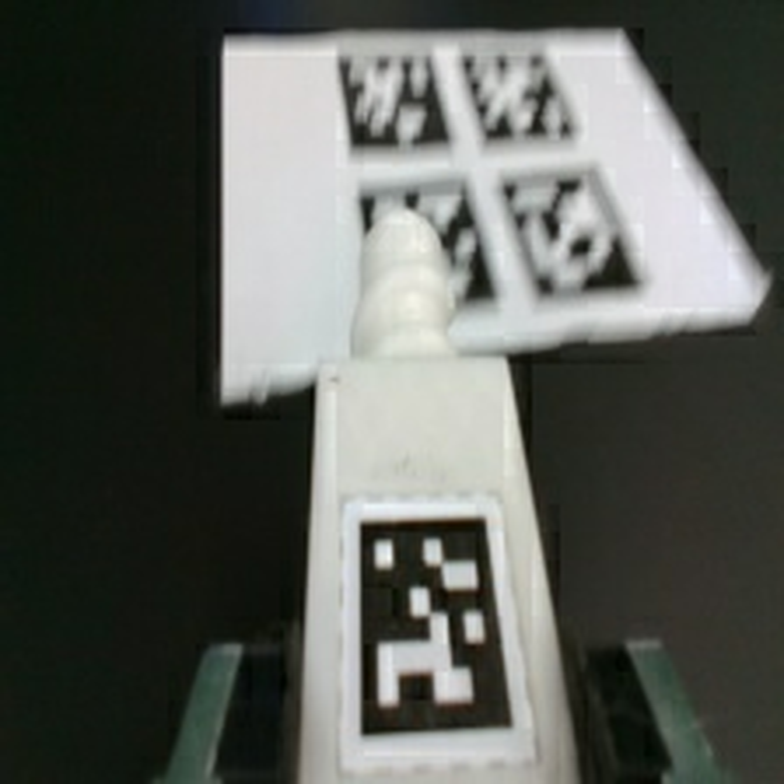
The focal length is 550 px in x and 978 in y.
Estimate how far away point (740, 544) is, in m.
0.170
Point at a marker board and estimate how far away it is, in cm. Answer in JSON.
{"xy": [299, 211], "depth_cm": 21.5}
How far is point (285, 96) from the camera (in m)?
0.251
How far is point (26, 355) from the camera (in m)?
0.172
